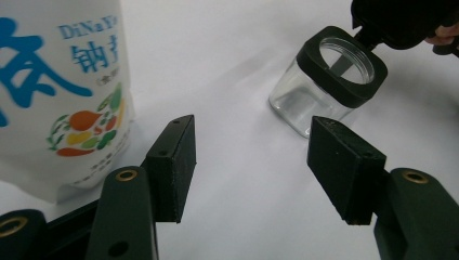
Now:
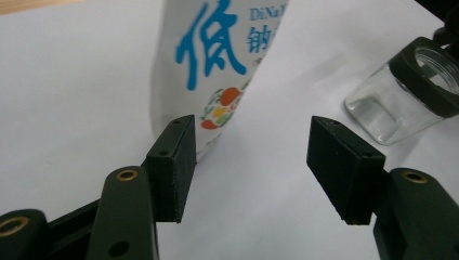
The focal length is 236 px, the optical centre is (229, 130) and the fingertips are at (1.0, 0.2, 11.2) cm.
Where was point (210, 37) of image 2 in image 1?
[4, 66]
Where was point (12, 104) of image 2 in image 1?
out of view
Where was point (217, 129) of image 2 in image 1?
[94, 152]
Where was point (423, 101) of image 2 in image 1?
[332, 94]
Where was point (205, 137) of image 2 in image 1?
[81, 162]
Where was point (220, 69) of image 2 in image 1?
[49, 96]
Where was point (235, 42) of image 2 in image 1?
[56, 65]
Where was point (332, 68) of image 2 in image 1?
[259, 63]
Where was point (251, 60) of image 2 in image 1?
[93, 79]
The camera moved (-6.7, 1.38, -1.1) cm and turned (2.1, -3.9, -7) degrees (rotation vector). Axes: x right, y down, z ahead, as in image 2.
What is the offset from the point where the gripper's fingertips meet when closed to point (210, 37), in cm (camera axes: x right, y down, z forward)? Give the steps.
Same point in image 1: (4, 66)
Lens distortion: small
Corrected for the turn = (4, 66) rotated by (-2.1, 3.9, 7) degrees = (43, 54)
Parallax in x = 43 − 210 = -167 px
Pixels from centre = 43 − 229 = -186 px
Depth = (focal length × move right − pixels from centre × move ahead) / parallax = (236 × (-6.7) − (-186) × (-1.1)) / (-167) = (-1581.2 − 204.6) / (-167) = -1785.8 / (-167) = 10.7 cm
Right of the camera = (x − centre x) × depth / focal length = (210 − 229) × 10.7 / 236 = -0.9 cm
Down from the camera = (y − centre y) × depth / focal length = (37 − 130) × 10.7 / 236 = -4.2 cm
From the fingertips = (right, down, depth) − fingertips = (-0.9, -4.2, 10.7) − (1.0, 0.2, 11.2) = (-1.9, -4.4, -0.5) cm
Would the fingertips close on that exact spot? no
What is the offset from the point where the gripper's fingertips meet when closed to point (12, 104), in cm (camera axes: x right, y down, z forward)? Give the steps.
Same point in image 1: out of view, so can't triangulate
Estimated depth ≈ 17.4 cm
Right of the camera ≈ -16.2 cm
Down from the camera ≈ -1.9 cm
From the fingertips = (right, down, depth) − fingertips = (-16.2, -1.9, 17.4) − (1.0, 0.2, 11.2) = (-17.2, -2.1, 6.2) cm
Would the fingertips close on that exact spot? no
